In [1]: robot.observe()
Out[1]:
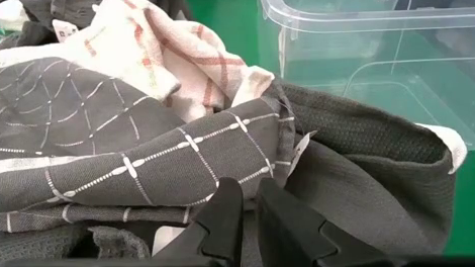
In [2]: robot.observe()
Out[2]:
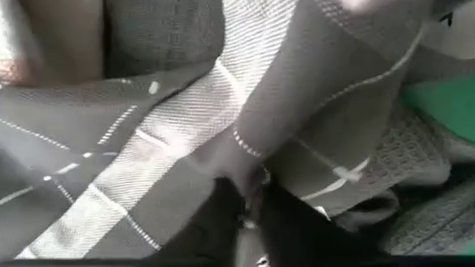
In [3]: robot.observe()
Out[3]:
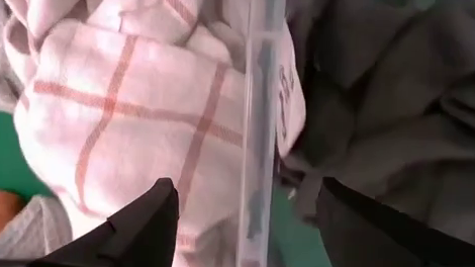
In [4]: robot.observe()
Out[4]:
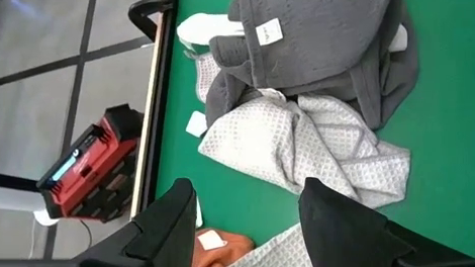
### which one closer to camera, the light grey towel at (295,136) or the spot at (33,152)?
The light grey towel at (295,136).

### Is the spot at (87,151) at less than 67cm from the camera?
No.

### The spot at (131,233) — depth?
About 6.6cm.

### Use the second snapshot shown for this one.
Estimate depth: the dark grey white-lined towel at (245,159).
About 10.1cm.

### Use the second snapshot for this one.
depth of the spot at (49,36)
About 11.0cm.

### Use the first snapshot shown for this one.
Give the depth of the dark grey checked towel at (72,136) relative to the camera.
About 22.5cm.

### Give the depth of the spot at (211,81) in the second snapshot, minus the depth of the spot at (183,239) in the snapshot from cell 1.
4.6cm.

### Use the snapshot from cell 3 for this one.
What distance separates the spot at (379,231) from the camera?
About 7.2cm.

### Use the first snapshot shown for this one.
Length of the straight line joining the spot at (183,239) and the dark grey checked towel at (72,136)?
About 19.4cm.

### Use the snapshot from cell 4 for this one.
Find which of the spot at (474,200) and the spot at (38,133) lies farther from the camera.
The spot at (38,133).

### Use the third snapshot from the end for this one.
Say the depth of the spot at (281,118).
About 9.8cm.

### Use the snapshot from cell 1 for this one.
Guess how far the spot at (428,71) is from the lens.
About 25.6cm.

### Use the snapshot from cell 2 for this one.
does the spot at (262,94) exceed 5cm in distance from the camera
Yes.

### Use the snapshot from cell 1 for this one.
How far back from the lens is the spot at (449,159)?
About 20.9cm.

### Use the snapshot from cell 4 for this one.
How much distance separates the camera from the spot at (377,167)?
About 37.7cm.

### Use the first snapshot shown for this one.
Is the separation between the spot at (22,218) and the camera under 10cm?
No.

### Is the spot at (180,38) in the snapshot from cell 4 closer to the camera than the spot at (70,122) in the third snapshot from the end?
No.

